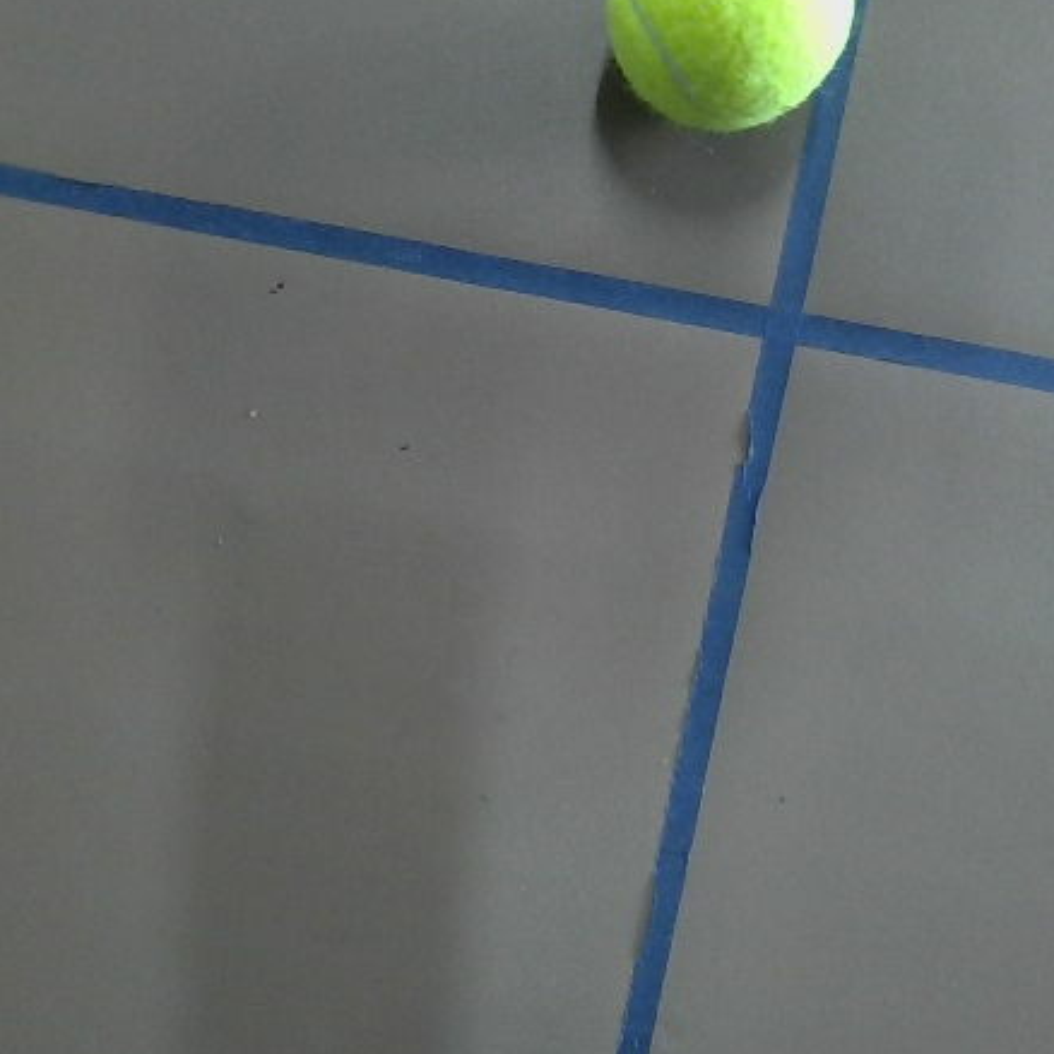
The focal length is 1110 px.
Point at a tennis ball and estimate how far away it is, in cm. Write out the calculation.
Position in the image: (725, 18)
Edge pixels: (610, 30), (850, 30)
Size in pixels = 850 - 610 = 240 px
Real size: about 6.5 cm
Distance = focal length * real size / size in pixels = 1110 * 6.5 / 240 = 30.1 cm
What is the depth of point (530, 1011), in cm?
36.0
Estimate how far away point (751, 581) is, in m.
0.352
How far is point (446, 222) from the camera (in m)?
0.352
